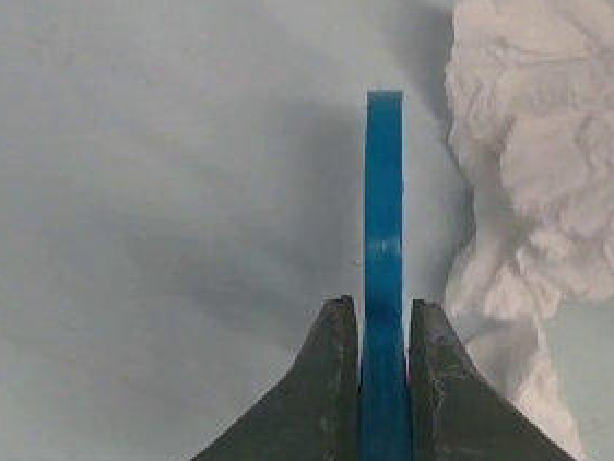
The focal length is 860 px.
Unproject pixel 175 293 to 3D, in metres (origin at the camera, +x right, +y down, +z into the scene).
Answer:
(-0.042, 0.020, 0.286)

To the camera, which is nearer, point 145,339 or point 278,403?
point 278,403

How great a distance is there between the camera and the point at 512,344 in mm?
261

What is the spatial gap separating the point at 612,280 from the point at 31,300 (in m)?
0.192

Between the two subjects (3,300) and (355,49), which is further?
(3,300)

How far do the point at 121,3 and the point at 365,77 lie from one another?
0.273 feet

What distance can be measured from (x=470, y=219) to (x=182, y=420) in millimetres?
118

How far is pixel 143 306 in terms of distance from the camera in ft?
0.950

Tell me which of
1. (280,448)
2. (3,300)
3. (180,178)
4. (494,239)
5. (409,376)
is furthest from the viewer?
(3,300)

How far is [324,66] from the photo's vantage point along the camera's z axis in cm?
26.4

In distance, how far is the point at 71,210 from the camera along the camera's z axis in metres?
0.292

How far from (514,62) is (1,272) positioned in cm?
18.5

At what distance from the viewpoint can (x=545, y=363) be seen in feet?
0.850

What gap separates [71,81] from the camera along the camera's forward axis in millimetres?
285

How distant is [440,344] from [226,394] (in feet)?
0.581

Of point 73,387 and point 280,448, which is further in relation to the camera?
point 73,387

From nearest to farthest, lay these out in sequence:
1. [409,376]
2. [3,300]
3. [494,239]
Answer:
[409,376]
[494,239]
[3,300]

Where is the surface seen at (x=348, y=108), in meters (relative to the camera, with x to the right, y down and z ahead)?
(0.013, -0.038, 0.264)

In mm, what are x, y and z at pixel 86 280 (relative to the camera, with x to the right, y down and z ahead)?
(-73, 16, 293)

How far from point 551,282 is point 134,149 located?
0.140 m

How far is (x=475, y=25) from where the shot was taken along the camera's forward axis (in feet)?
0.822

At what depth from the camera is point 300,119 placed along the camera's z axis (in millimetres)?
268

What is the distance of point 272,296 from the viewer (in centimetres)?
27.8
